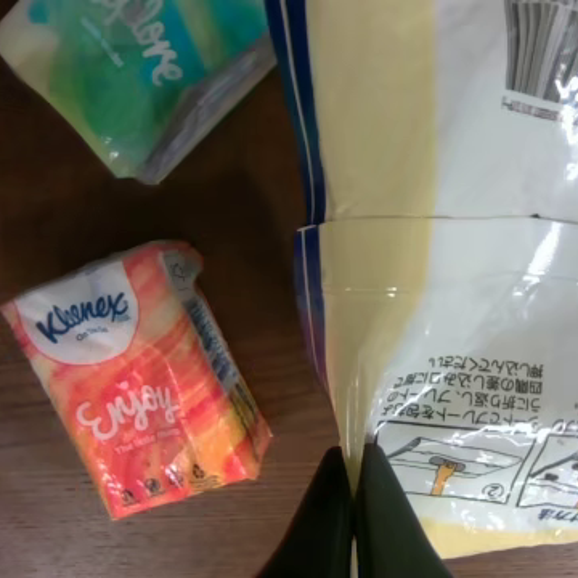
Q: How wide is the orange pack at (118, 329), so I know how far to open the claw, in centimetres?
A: The orange pack at (118, 329): about 5cm.
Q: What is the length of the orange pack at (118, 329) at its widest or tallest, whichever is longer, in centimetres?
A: I'd put the orange pack at (118, 329) at 7cm.
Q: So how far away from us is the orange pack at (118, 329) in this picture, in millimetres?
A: 141mm, roughly.
